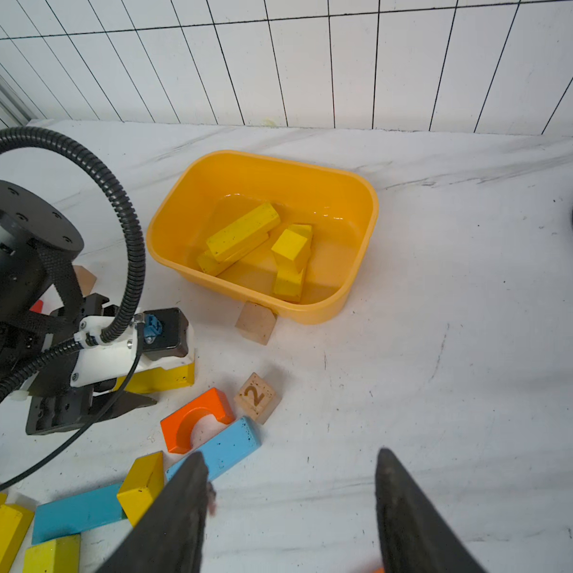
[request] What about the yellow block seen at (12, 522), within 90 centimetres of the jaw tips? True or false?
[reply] true
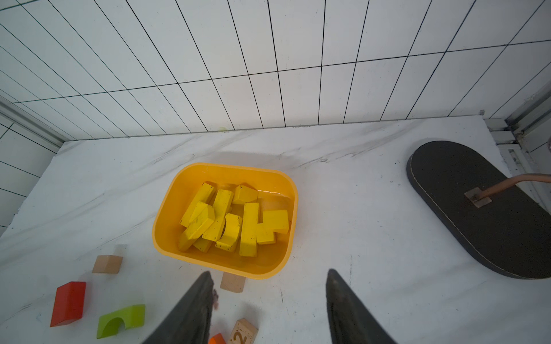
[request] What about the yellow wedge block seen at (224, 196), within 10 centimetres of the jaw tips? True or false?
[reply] false
